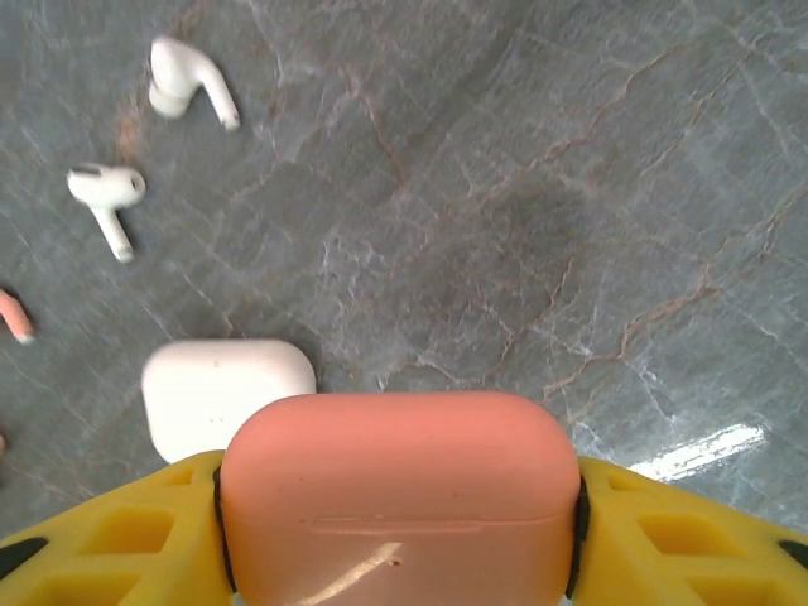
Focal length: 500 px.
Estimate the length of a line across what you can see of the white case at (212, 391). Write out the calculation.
Actual span ~ 5.8 cm
Edge pixels: (146, 410), (311, 365)
Span in pixels = sqrt((311 - 146)**2 + (410 - 365)**2) = 171 px
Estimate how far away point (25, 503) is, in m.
0.21
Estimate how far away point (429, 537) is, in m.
0.07
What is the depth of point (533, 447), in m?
0.07
